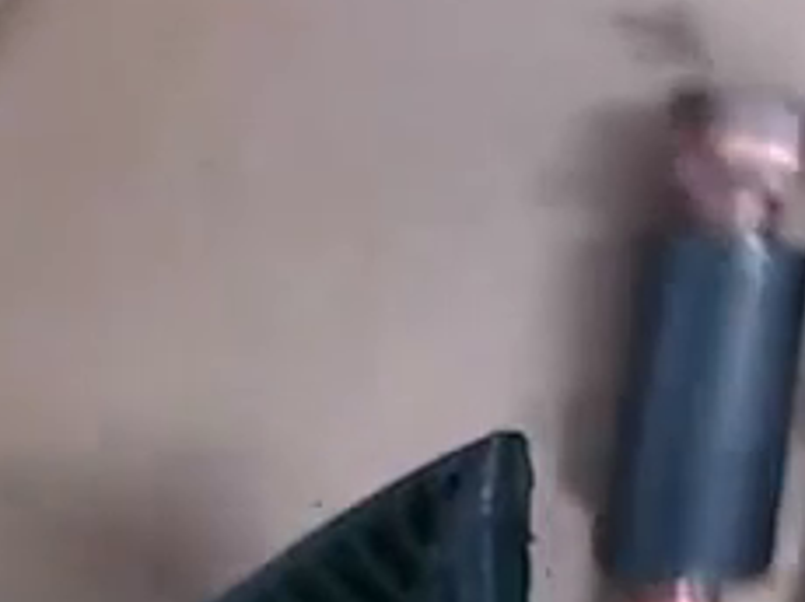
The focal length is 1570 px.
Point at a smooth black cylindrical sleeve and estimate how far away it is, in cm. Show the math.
Position in the image: (705, 404)
Edge pixels: (682, 580), (730, 241)
Span in the image = √((730 - 682)² + (580 - 241)²) = 342 px
Physical span ≈ 3.6 cm
Depth = focal length × physical span / span in the image = 1570 × 3.6 / 342 = 16.5 cm
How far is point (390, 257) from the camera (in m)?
0.178
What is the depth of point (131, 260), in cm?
17.8
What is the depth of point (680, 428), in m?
0.164
